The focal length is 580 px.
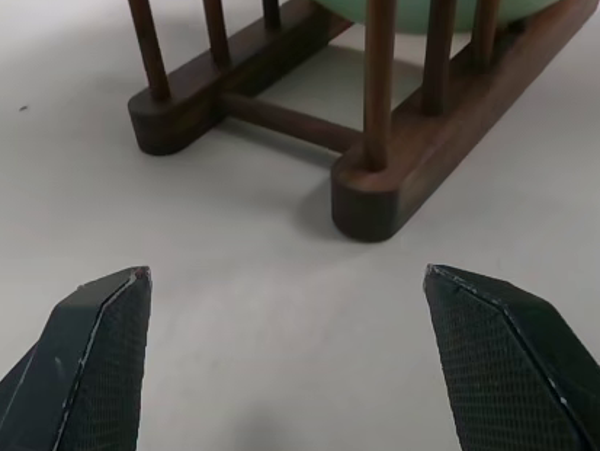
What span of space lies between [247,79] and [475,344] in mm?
184

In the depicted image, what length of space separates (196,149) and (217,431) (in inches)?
4.88

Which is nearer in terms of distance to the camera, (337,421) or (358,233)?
(337,421)

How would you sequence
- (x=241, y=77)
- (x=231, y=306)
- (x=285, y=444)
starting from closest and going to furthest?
(x=285, y=444) → (x=231, y=306) → (x=241, y=77)

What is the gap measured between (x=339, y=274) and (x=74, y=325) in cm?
10.6

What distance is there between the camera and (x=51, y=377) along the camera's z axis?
6.4 centimetres

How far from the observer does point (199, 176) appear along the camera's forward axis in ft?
0.692

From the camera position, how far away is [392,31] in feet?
0.507

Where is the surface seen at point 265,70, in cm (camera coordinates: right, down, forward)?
(-1.6, -6.8, 25.6)

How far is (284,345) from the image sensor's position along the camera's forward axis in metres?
0.150

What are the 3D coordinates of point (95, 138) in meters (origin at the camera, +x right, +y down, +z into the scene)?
(-0.086, -0.037, 0.236)

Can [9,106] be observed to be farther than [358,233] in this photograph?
Yes

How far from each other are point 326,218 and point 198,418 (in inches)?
3.14

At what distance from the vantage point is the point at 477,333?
0.288 ft

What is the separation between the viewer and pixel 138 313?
0.096m

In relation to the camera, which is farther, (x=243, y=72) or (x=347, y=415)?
(x=243, y=72)

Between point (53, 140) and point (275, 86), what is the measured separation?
100 millimetres

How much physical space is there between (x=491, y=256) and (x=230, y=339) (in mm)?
79

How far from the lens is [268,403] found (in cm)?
13.7

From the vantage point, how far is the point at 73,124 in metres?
0.245

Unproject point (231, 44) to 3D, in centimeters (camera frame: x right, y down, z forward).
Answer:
(-3.1, -8.1, 25.8)

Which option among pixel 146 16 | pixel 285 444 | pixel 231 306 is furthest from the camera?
pixel 146 16

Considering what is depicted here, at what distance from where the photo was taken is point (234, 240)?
7.18 inches
